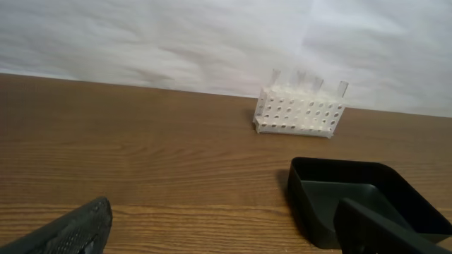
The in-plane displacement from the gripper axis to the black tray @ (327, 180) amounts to 16.5 cm to the right and 18.0 cm down.
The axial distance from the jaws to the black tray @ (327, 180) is 24.6 cm.
